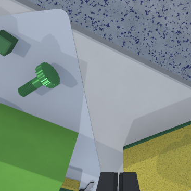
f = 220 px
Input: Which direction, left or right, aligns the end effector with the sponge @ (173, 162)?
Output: Right.
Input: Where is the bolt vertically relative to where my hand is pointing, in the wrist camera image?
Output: Up: 0.043 m.
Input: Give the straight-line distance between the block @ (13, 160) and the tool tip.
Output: 0.116 m.
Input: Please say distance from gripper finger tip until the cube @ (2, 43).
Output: 0.174 m.
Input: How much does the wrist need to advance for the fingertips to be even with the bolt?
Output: 0.094 m.
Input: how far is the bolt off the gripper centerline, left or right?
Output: Left: 0.077 m.
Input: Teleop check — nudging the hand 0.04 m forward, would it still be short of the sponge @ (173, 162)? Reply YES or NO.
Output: YES.
